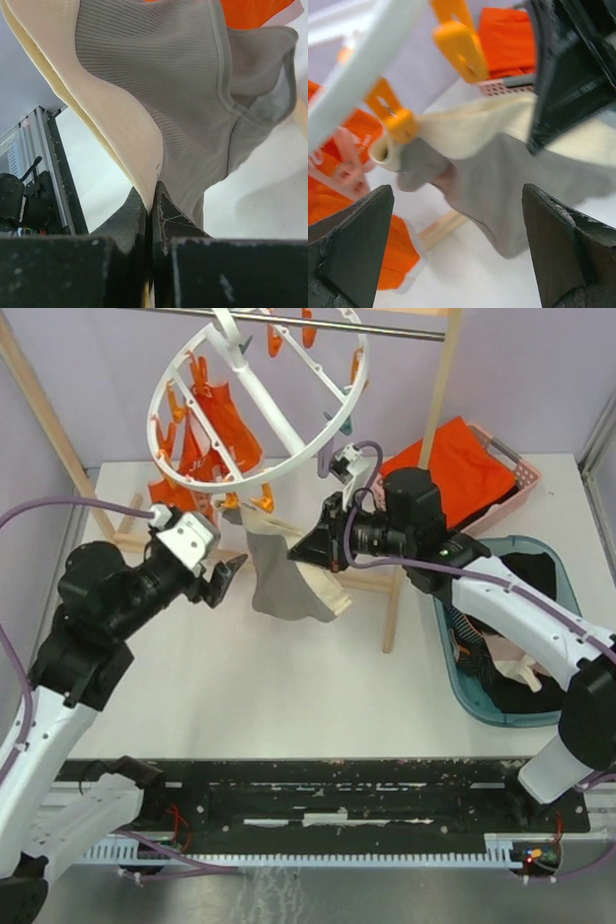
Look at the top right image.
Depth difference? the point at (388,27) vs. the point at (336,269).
Approximately 3.2 cm
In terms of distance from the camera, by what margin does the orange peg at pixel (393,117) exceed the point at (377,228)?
Approximately 4.5 cm
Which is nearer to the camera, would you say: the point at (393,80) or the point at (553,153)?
The point at (553,153)
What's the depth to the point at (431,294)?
Approximately 47.1 cm
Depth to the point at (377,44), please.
Approximately 11.2 cm
